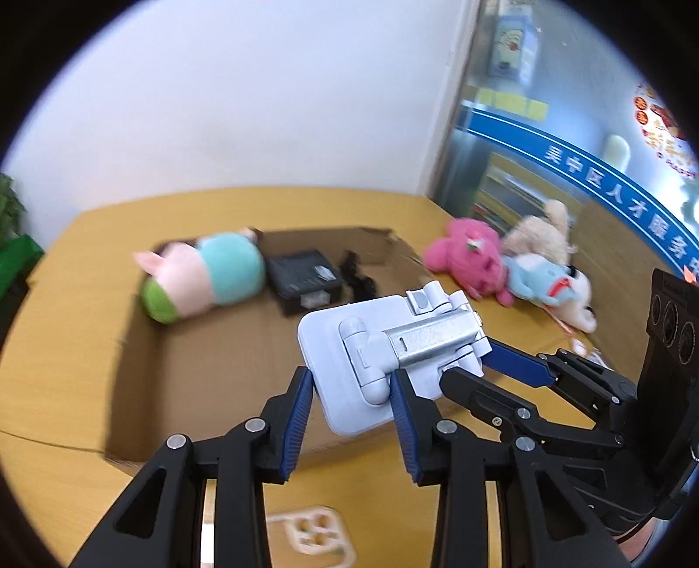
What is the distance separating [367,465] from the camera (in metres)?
0.260

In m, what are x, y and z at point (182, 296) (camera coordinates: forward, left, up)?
(0.299, 0.219, 0.008)

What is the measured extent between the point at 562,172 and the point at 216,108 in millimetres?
1039

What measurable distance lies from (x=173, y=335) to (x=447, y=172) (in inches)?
42.66

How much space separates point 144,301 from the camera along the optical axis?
27.5 centimetres

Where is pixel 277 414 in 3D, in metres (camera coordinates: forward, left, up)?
(0.083, 0.025, -0.038)

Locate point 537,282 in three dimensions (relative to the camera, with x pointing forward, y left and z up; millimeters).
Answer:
(487, -408, 43)

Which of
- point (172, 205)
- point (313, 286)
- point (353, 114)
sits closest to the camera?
point (313, 286)

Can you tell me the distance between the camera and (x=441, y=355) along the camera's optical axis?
0.464ft

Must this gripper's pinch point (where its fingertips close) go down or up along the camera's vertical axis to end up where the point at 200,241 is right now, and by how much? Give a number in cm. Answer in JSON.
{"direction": "up", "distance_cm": 12.3}

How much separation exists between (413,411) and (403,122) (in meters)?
1.003

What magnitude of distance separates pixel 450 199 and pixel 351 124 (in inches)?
20.63

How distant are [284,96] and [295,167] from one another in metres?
0.252

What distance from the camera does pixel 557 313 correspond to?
53.9cm

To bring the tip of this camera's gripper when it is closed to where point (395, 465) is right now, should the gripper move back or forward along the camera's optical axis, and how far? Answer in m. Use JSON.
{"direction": "forward", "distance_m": 0.134}

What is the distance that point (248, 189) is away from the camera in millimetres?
766

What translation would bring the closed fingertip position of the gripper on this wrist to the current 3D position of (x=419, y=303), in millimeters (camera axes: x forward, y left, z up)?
(21, -39, 34)

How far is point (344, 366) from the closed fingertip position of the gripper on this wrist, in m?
0.009

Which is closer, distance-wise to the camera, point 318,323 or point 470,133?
point 318,323

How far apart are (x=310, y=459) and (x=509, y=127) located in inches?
41.06

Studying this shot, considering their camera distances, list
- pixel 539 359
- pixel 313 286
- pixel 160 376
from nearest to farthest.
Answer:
pixel 539 359, pixel 160 376, pixel 313 286

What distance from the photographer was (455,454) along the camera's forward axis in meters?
0.062

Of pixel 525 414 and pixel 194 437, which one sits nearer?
pixel 525 414

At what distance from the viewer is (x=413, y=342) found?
131 millimetres

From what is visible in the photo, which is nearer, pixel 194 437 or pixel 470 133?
pixel 194 437

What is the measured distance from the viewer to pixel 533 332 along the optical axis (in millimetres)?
500

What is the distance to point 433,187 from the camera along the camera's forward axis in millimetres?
1011
